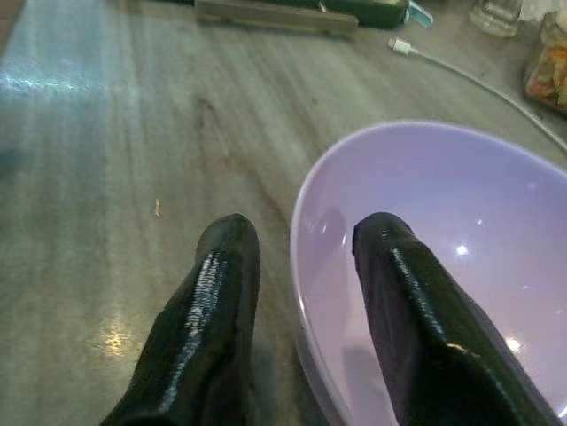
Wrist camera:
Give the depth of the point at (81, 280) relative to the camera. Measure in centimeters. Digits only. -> 13.4
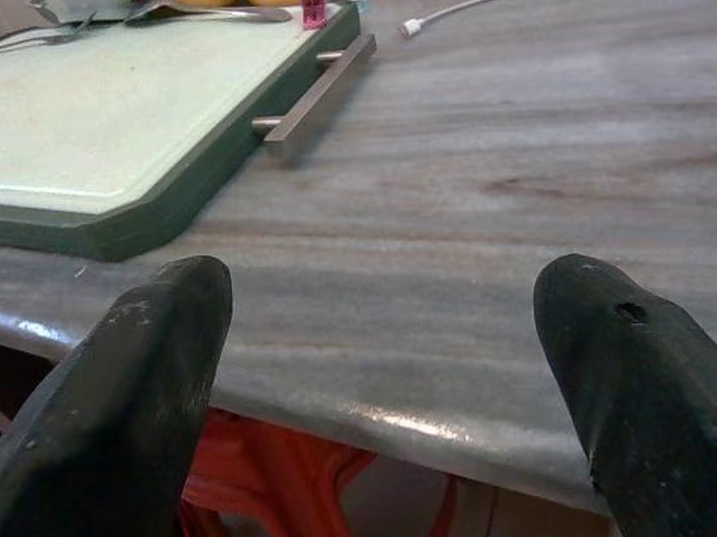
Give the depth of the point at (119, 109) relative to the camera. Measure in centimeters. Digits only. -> 31.2
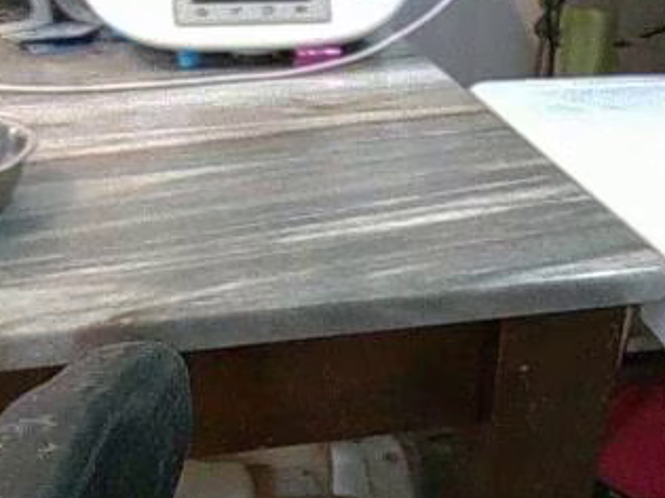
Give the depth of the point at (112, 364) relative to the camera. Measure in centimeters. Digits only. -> 8.9
